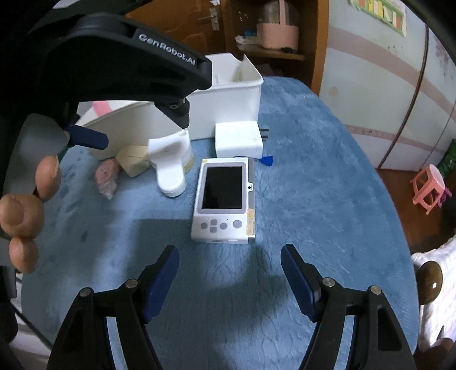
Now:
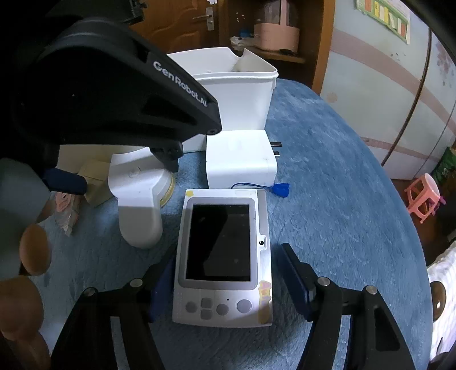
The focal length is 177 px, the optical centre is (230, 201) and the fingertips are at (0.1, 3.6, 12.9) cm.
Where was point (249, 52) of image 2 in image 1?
[246, 58]
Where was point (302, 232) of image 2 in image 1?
[281, 188]
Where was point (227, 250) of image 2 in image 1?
[228, 191]
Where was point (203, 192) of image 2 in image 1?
[213, 160]
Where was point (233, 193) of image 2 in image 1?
[232, 160]
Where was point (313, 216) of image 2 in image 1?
[291, 178]
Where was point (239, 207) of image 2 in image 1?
[236, 168]
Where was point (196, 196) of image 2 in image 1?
[209, 162]
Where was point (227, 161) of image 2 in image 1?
[229, 142]
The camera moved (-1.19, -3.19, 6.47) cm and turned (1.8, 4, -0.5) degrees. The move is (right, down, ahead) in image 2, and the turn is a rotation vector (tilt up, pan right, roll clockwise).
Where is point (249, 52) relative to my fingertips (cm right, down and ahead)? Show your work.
Same point in image 1: (246, 58)
Lens distortion: too large to triangulate
Depth ≈ 19.2 cm
Right of the camera ≈ 2.8 cm
Down from the camera ≈ -22.3 cm
From the fingertips = (right, down, depth) - fingertips = (2.8, -22.3, 19.2) - (0.1, 3.6, 12.9) = (2.7, -25.9, 6.3) cm
Between the fingers? no
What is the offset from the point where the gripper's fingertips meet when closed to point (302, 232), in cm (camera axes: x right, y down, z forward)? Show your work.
Same point in image 1: (281, 188)
Lens distortion: too large to triangulate
Depth ≈ 12.4 cm
Right of the camera ≈ 5.4 cm
Down from the camera ≈ 2.4 cm
From the fingertips = (right, down, depth) - fingertips = (5.4, 2.4, 12.4) - (0.1, 3.6, 12.9) = (5.3, -1.2, -0.5) cm
Between the fingers? no
